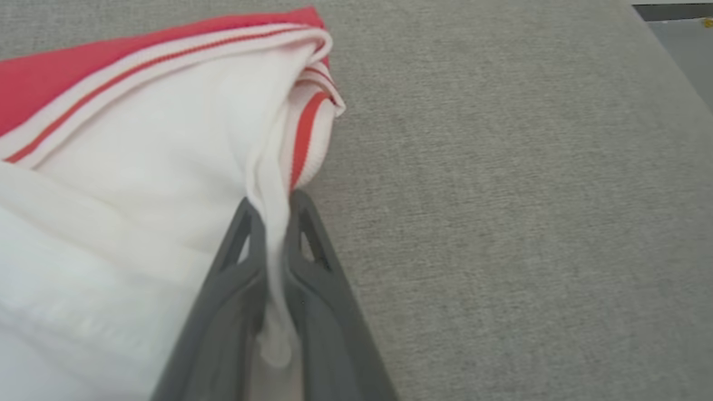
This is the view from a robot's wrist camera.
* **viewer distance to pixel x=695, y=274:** 17.5 centimetres.
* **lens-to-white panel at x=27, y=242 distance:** 10.5 centimetres.
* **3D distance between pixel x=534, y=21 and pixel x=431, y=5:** 5.2 centimetres.
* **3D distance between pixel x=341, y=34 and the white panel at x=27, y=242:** 14.4 centimetres.
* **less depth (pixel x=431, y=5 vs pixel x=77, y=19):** Pixel x=77, y=19.
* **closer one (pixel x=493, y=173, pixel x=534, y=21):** Pixel x=493, y=173.
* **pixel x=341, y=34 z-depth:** 19.0 centimetres.
